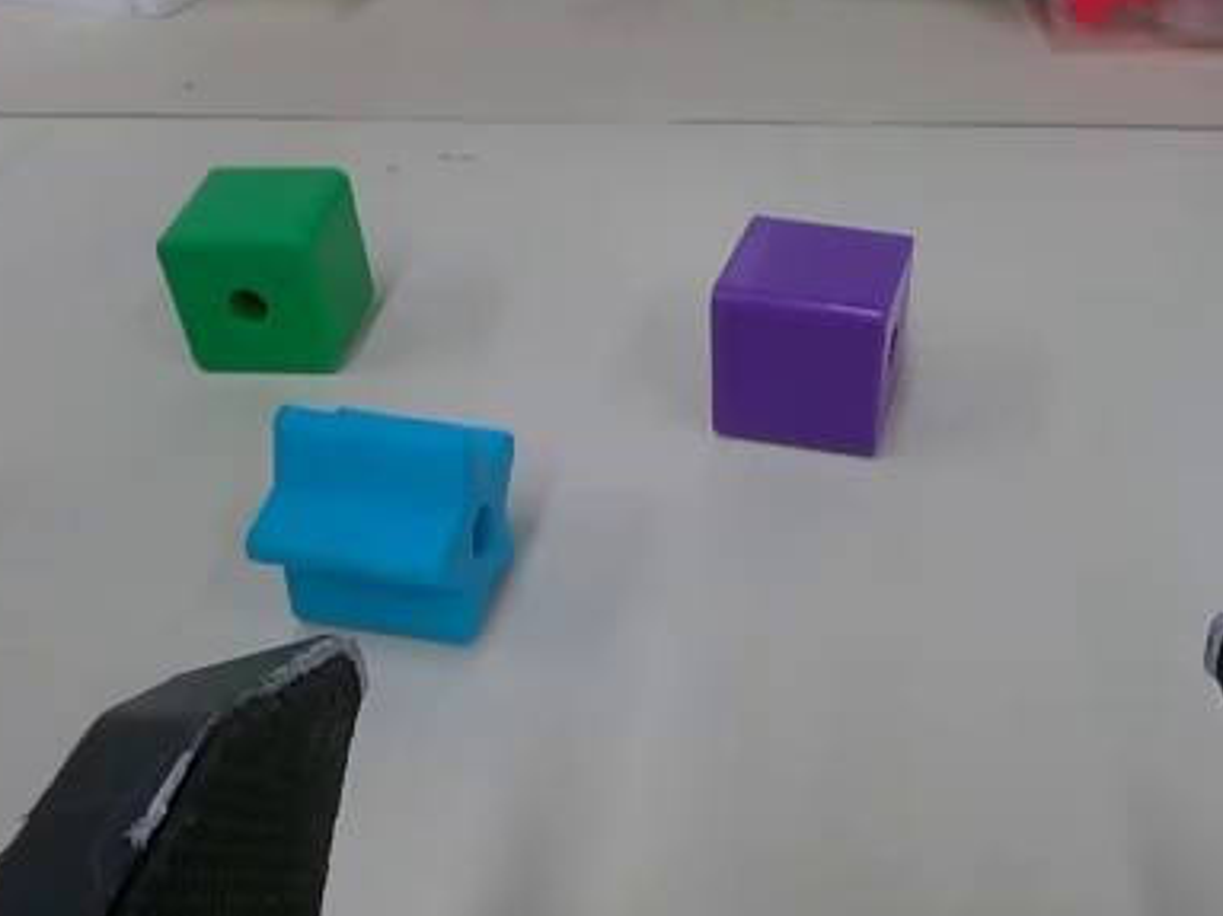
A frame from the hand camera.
Suppose I mirror this picture across its horizontal axis. Would the blue block located at column 387, row 521 then appear on the left or right?
left
Trading the positions of the blue block located at column 387, row 521 and the purple block located at column 812, row 298, which of them, the blue block located at column 387, row 521 or the purple block located at column 812, row 298, moves to the left?
the purple block
